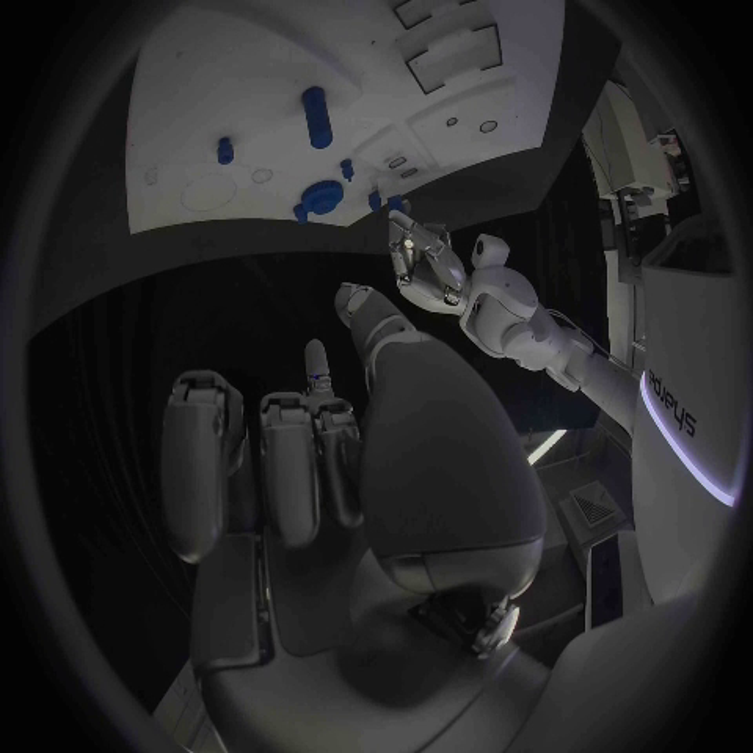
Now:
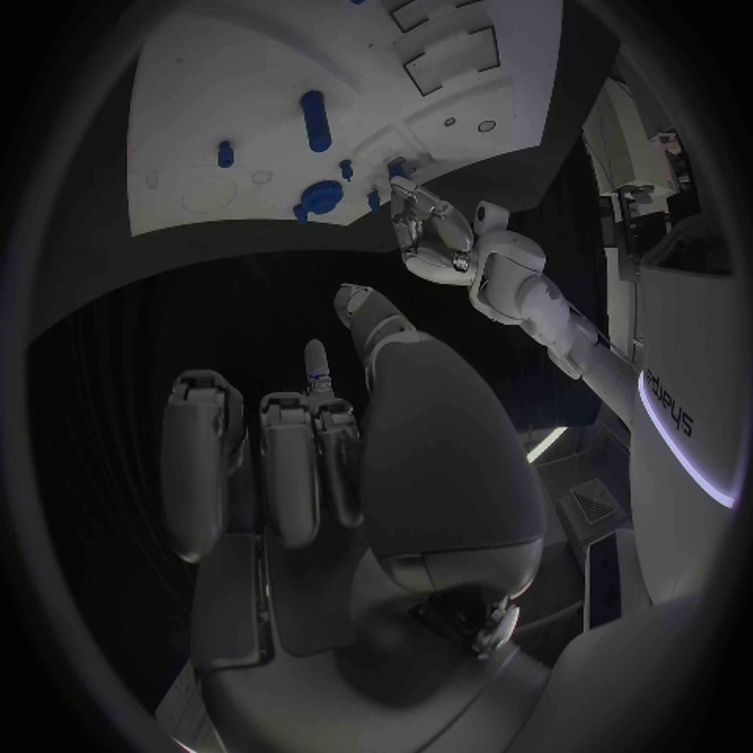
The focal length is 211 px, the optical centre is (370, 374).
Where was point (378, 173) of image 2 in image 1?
[379, 173]
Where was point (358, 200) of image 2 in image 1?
[359, 200]
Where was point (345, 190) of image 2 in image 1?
[346, 190]
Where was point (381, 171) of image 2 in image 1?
[383, 171]
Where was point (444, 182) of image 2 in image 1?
[445, 185]
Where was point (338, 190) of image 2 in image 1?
[338, 190]
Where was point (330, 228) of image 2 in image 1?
[330, 228]
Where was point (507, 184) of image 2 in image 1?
[508, 186]
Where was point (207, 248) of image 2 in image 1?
[207, 248]
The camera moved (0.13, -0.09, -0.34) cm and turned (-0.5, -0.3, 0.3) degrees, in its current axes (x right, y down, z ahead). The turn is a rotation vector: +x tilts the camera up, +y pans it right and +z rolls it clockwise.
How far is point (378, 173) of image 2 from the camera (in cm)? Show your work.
Same point in image 1: (379, 173)
Lens distortion: small
Corrected for the turn = (379, 173) rotated by (0.5, 0.3, -0.3) degrees = (379, 169)
Shift in y = 169 − 173 = -4 px, too small to triangulate
Estimated depth ≈ 24.4 cm
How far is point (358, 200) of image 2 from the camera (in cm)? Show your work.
Same point in image 1: (359, 200)
Lens distortion: too large to triangulate
Estimated depth ≈ 31.6 cm
